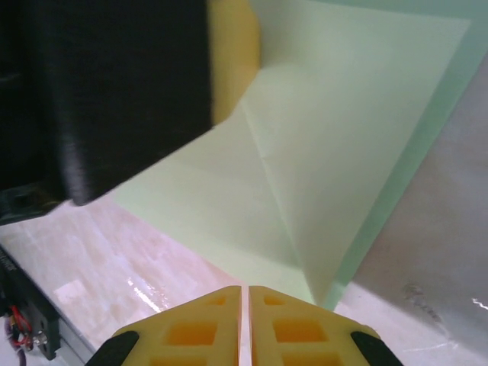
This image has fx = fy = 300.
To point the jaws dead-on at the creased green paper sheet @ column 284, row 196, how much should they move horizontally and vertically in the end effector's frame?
right 1.4 centimetres; up 2.2 centimetres
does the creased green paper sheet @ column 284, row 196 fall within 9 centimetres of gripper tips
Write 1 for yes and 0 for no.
1
